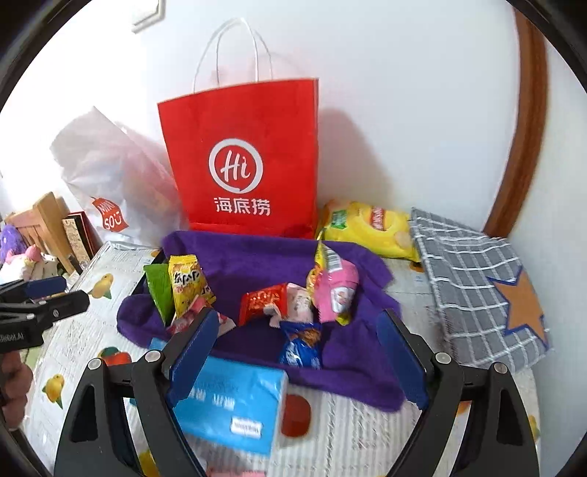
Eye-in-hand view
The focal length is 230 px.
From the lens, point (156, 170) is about thirty-four centimetres away.
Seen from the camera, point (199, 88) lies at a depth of thirty-one centimetres.
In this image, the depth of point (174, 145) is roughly twenty-seven centimetres.
